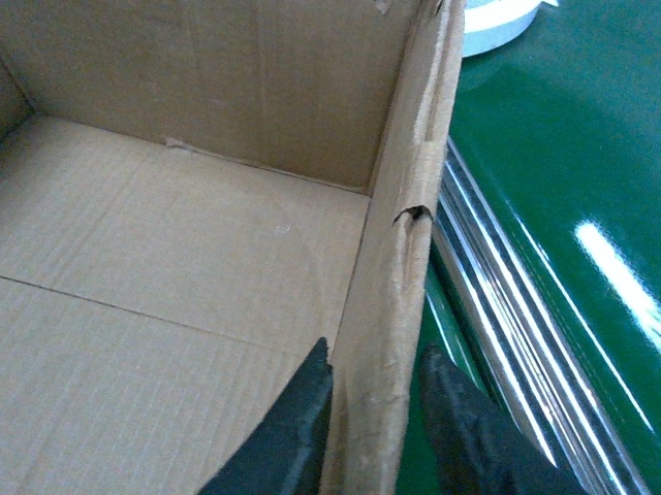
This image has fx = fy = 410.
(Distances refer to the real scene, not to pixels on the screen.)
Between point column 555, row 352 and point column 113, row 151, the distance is 38.3 centimetres.
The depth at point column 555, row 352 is 32.0 centimetres.
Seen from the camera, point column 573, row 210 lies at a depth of 40.9 centimetres.
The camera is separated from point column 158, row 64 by 27.4 centimetres.
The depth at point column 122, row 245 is 28.7 centimetres.
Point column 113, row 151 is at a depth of 33.0 centimetres.
